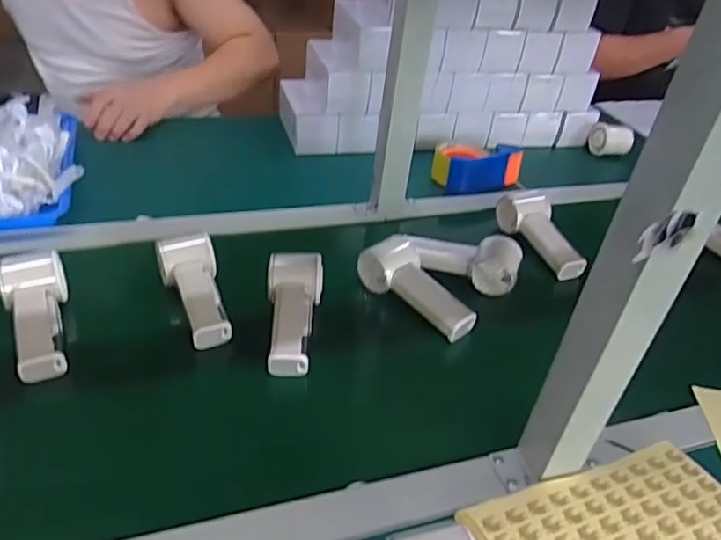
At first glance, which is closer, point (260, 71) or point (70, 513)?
point (70, 513)

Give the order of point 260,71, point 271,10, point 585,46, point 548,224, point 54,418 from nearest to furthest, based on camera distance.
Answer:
1. point 54,418
2. point 548,224
3. point 585,46
4. point 260,71
5. point 271,10

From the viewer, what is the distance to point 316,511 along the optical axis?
1.561 ft

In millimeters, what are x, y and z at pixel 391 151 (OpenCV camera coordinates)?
(42, -159, 771)

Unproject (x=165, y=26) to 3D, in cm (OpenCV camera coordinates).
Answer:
(-36.3, -45.2, 106.1)

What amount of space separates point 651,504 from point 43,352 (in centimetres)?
55.2

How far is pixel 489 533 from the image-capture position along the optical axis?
43.7 centimetres

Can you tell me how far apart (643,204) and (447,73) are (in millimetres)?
674

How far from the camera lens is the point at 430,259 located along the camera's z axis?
28.17 inches

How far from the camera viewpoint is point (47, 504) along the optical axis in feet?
1.609

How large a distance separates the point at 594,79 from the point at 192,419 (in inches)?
34.69

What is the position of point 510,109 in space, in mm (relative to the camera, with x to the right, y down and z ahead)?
(268, -287, 1026)

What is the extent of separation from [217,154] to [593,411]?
2.501 feet

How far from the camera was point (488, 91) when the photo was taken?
0.992 metres

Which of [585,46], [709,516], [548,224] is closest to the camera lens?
[709,516]

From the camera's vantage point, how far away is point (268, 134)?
3.254 feet

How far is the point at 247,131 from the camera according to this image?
0.988 m

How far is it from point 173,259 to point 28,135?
325 millimetres

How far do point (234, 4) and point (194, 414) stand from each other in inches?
30.20

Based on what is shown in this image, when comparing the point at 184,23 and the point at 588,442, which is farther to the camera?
the point at 184,23

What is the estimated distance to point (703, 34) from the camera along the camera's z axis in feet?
0.976

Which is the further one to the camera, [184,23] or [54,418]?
[184,23]

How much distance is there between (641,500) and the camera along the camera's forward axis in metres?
0.469
